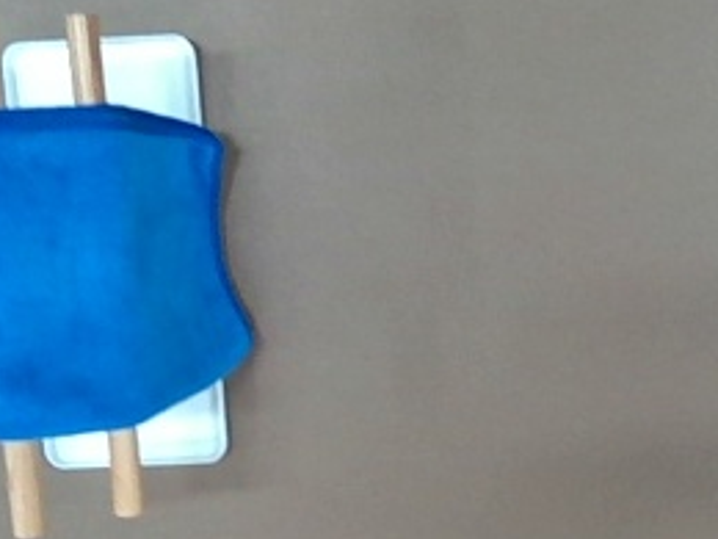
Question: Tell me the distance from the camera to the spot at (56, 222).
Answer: about 0.500 metres

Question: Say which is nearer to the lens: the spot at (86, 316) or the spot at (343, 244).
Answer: the spot at (86, 316)

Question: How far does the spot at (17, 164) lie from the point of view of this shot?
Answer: about 0.491 metres

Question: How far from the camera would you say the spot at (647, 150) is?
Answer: about 0.604 metres

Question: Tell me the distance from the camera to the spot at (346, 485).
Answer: about 0.629 metres

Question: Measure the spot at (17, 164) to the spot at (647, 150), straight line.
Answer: about 0.333 metres

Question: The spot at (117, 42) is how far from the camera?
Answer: about 0.615 metres

